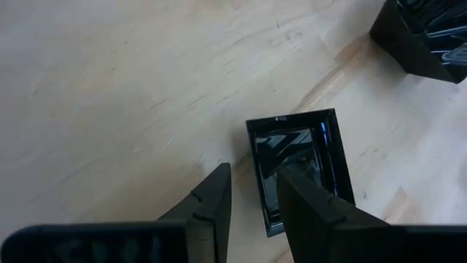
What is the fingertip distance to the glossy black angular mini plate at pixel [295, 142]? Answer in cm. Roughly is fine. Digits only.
4

